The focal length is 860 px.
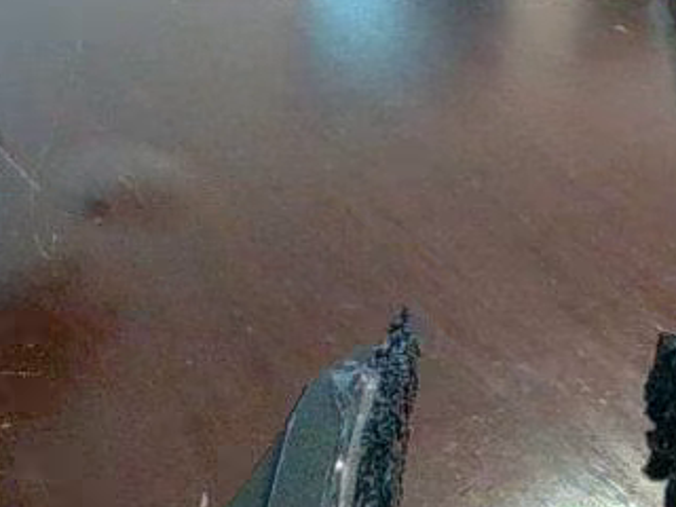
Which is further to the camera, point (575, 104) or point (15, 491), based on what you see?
point (575, 104)

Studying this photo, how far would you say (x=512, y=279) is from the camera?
23.0 centimetres

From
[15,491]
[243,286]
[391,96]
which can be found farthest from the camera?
[391,96]

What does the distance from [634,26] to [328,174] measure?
184mm

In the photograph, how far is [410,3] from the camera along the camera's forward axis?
0.377 meters

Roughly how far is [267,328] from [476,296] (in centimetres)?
5.5

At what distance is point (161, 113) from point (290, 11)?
0.096 metres

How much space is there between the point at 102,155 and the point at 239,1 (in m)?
0.125

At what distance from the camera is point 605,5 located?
385mm

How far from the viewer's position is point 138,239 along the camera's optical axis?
24.0cm

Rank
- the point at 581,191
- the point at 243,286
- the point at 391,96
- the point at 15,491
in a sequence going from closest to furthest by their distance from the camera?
the point at 15,491 → the point at 243,286 → the point at 581,191 → the point at 391,96

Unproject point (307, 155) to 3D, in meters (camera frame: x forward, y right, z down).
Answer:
(0.276, -0.009, -0.031)

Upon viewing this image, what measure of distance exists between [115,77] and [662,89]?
0.203 metres

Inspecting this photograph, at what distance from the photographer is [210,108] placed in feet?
0.969

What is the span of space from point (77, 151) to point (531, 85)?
16.2 centimetres

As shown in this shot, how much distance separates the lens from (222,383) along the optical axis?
0.199 meters

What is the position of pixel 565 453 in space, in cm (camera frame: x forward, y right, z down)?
(18.5, 5.0, 4.4)

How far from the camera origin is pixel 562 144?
0.287 meters

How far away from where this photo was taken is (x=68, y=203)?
0.251 metres

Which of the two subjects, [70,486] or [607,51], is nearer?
[70,486]

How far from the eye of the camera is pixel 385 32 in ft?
1.148

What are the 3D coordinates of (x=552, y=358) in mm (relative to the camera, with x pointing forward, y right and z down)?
(207, 53, 26)

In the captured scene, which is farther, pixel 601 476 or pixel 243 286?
pixel 243 286
